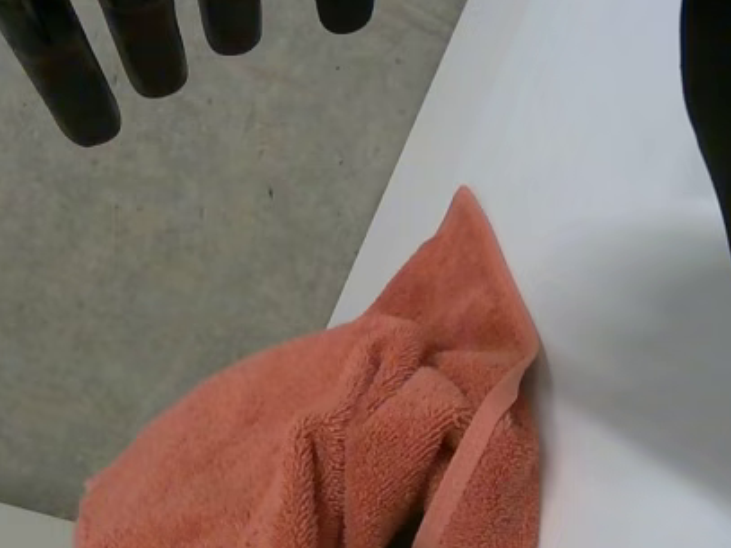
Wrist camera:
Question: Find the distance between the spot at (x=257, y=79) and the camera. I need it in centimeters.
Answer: 64.1 cm.

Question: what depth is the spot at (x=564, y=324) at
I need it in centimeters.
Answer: About 30.9 cm.

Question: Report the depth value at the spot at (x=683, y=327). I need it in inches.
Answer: It's 9.6 in away.

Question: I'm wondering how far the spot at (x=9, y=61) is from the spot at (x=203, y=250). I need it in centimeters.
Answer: Somewhere around 22.2 cm.

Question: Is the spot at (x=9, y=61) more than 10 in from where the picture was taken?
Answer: Yes.

